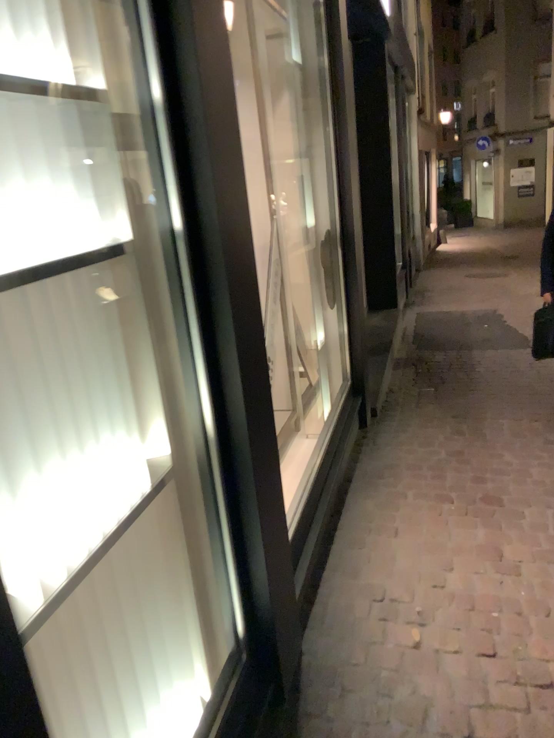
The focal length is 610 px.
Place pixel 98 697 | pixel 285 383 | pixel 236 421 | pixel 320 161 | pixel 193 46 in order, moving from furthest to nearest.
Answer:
1. pixel 285 383
2. pixel 320 161
3. pixel 98 697
4. pixel 236 421
5. pixel 193 46

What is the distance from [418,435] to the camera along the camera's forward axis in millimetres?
3543

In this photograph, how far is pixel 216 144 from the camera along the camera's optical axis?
53.5 inches

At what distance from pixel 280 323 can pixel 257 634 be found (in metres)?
2.21

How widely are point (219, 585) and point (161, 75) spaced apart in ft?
4.03

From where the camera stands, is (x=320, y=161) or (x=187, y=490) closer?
(x=187, y=490)

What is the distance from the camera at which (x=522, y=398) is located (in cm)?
408

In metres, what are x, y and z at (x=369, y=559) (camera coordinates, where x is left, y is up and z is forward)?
(-0.36, -0.76, 2.35)

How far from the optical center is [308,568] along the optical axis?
232 centimetres

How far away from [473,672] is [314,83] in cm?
270

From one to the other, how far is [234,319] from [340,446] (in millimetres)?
1746

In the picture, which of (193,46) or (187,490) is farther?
(187,490)

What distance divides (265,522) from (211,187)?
898 mm

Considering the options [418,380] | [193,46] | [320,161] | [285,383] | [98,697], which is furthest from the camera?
[418,380]

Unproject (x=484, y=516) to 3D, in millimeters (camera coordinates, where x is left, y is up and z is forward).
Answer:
(-884, -657, 2582)

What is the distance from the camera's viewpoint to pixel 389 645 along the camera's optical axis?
1879mm

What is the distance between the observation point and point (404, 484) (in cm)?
294

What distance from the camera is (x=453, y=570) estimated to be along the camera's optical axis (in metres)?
2.23

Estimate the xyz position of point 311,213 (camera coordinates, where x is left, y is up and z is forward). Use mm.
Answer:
(-201, 829, 3426)

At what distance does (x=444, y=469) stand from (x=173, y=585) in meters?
1.51

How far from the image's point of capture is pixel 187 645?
204 centimetres

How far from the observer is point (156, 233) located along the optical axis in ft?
4.56

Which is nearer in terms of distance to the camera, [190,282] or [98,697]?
[190,282]
